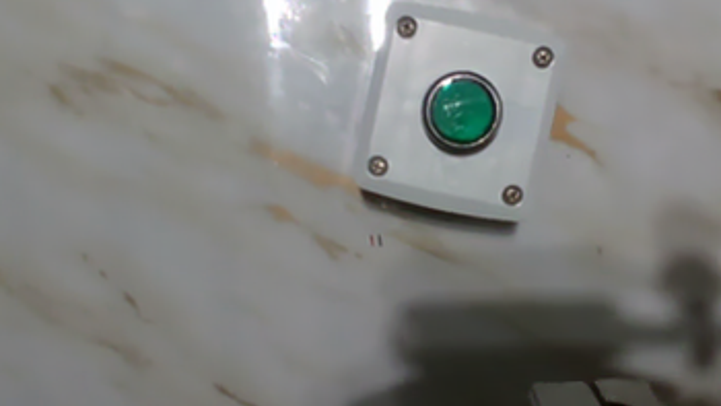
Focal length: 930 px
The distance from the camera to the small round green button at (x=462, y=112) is 338 mm.
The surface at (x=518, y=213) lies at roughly 348 mm from the camera.
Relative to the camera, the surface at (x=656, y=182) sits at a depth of 418 mm.
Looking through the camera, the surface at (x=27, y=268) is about 430 mm away.
